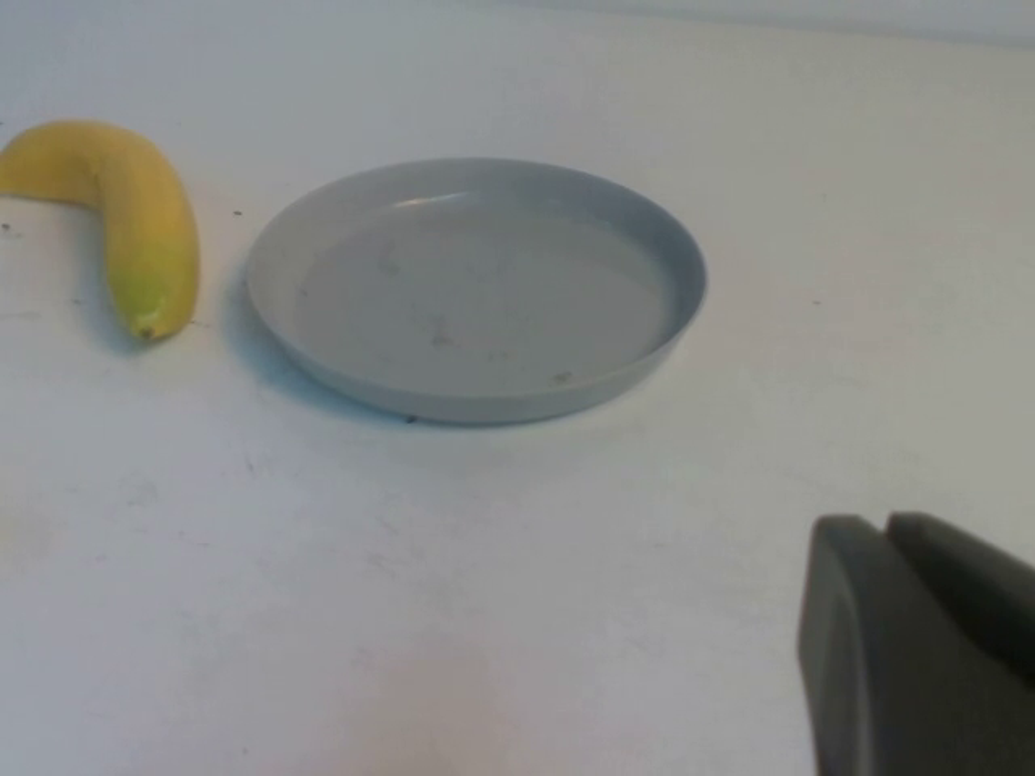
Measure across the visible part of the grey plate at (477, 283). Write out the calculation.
Actual size ≈ 18.8 cm
Opposite edges: (248, 291), (704, 291)
Apparent size = 704 - 248 = 456 px
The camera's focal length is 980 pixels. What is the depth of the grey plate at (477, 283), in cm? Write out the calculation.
Depth = focal length × actual size / apparent size = 980 × 18.8 / 456 = 40.4 cm
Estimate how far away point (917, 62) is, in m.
0.685
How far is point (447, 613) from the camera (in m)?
0.295
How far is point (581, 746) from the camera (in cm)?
26.2
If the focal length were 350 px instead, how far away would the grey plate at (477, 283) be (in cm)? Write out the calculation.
Depth = focal length × actual size / apparent size = 350 × 18.8 / 456 = 14.4 cm
